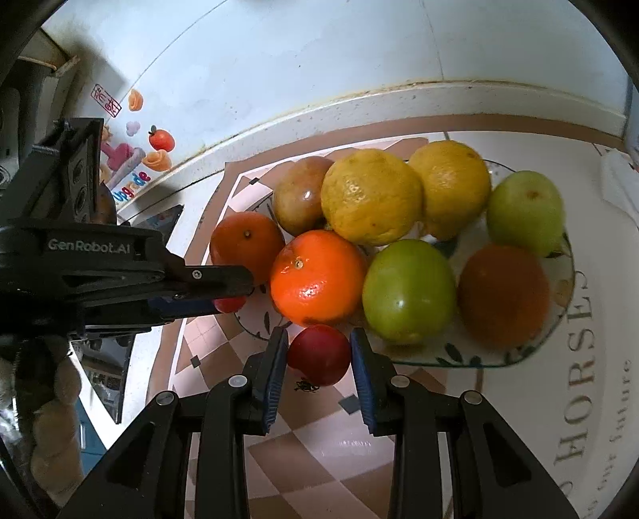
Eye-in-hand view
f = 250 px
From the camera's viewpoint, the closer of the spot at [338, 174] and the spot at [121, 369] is the spot at [338, 174].
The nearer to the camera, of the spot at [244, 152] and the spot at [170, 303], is the spot at [170, 303].
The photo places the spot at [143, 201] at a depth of 50 cm.
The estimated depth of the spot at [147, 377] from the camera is 25 cm.
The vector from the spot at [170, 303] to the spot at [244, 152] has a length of 30 cm.
